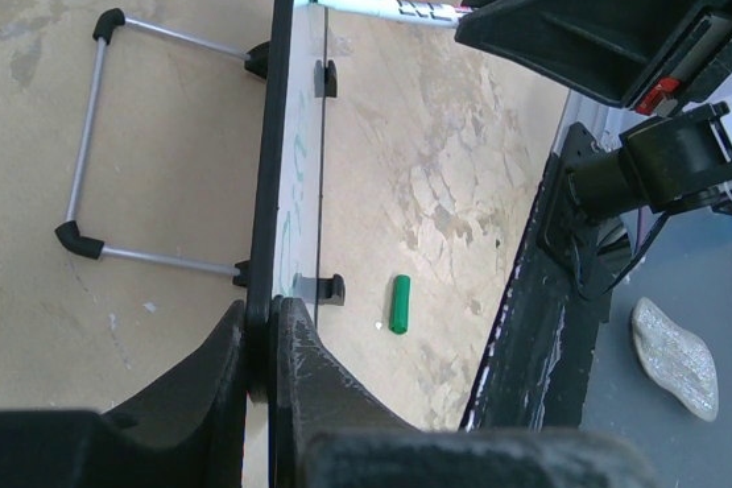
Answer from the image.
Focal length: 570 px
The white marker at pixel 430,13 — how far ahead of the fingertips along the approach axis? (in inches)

Still 6.3 in.

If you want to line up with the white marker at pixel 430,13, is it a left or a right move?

Pretty sure it's right.

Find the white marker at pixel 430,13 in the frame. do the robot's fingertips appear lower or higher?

In the frame, the robot's fingertips appear lower than the white marker at pixel 430,13.

